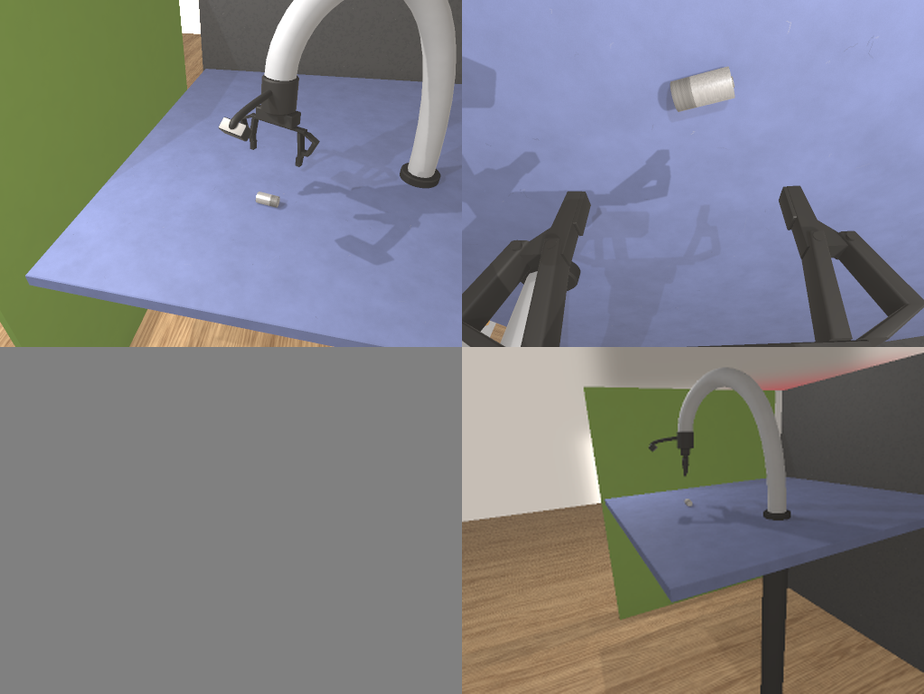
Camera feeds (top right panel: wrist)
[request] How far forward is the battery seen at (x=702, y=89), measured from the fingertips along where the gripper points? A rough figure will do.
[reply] 11 cm
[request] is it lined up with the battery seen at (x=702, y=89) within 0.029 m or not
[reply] yes
